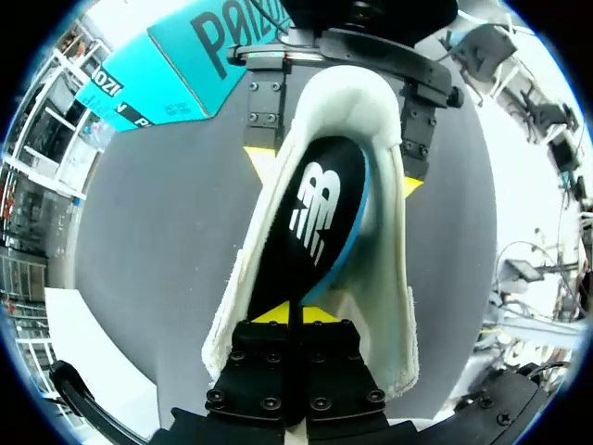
The photo places the surface at 171,194 at a depth of 19.0 cm.
Judging by eye, the surface at 262,74 is 8.8 cm from the camera.
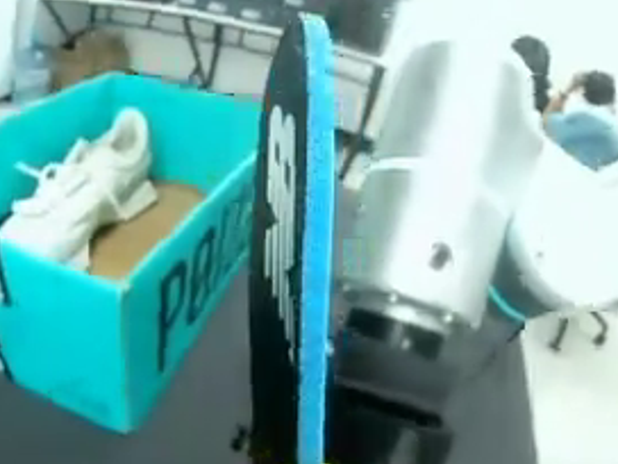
The photo places the surface at 360,76 at a depth of 290.1 cm.
Judging by eye, the surface at 546,44 is 253.7 cm from the camera.
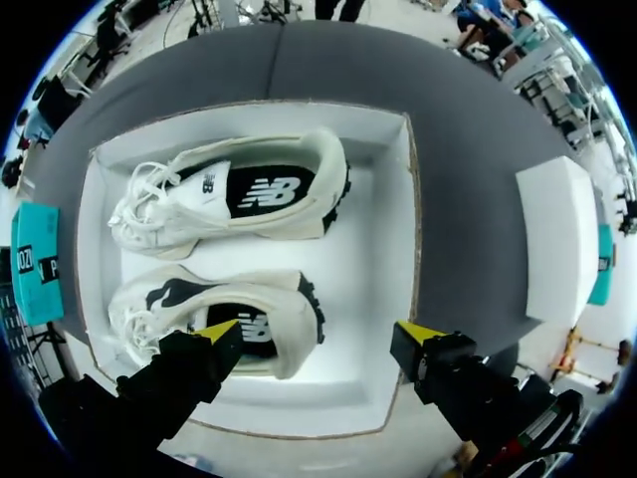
The photo places the surface at 357,119 at a depth of 15.5 cm.
Judging by eye, the surface at 307,96 is 24.1 cm from the camera.
